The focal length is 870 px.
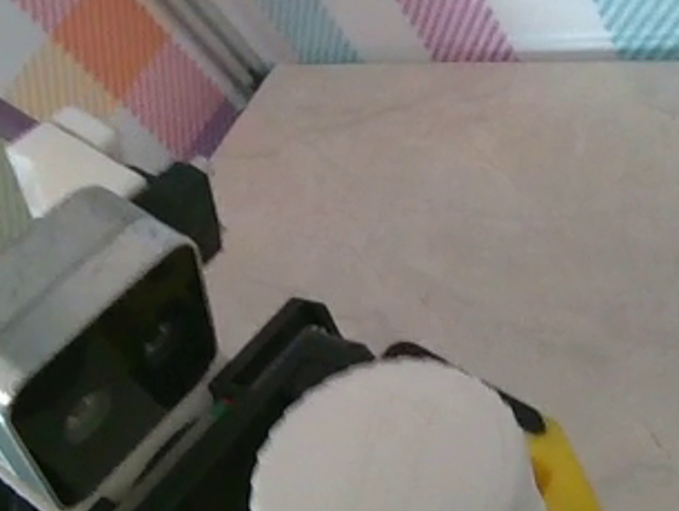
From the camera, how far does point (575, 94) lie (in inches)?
23.60

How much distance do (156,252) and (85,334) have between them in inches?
0.68

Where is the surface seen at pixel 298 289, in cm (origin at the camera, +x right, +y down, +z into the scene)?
(-2.9, 2.5, 64.4)

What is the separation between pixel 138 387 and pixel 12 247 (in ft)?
0.104

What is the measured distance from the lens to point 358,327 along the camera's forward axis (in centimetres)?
58.8

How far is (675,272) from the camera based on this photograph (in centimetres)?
47.1

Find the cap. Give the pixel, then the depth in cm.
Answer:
(398, 485), 12.1 cm

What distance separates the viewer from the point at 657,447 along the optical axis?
16.46 inches

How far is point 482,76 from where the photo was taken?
0.672 m

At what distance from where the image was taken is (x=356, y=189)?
2.224 feet

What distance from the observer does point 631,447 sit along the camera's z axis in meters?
0.426

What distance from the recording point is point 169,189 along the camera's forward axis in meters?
0.164

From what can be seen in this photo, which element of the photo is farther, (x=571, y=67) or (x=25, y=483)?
(x=571, y=67)

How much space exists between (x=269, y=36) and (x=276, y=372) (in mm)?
702

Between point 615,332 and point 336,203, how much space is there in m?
0.275

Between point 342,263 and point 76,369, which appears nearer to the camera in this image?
point 76,369

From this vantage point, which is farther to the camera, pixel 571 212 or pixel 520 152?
pixel 520 152

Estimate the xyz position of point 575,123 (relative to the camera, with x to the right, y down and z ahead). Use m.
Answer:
(0.160, -0.089, 0.583)
